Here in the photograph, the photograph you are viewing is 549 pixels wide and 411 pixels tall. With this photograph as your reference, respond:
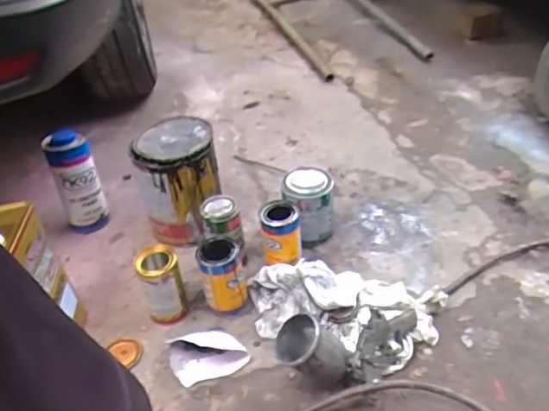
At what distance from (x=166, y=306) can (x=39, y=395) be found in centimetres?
67.0

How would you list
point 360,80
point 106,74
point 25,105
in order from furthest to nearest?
point 360,80 > point 106,74 > point 25,105

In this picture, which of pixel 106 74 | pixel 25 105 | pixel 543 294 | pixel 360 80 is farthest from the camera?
pixel 360 80

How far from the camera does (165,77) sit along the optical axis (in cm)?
184.1

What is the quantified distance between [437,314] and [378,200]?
0.32m

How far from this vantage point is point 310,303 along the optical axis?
0.89 meters

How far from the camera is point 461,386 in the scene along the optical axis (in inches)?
31.13

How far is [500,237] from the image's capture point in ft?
3.38

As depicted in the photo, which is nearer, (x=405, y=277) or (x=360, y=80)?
(x=405, y=277)

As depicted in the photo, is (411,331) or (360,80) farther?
(360,80)

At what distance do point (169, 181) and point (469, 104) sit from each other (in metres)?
0.92

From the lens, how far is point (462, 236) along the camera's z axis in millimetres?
1046

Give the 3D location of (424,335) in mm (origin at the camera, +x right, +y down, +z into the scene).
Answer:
(243, 212, 846)

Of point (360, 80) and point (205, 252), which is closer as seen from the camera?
point (205, 252)

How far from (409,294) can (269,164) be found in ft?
1.66

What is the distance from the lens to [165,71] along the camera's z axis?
1.87 m

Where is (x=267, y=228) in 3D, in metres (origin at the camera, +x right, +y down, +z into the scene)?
(-0.012, 0.041, 0.959)

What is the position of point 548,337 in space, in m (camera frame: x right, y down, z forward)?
(0.457, 0.220, 0.855)

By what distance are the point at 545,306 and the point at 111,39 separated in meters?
1.17

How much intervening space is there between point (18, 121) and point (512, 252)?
3.652 feet

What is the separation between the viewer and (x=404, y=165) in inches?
49.42

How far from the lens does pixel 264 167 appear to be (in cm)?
127.6

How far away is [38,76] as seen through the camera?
947 millimetres
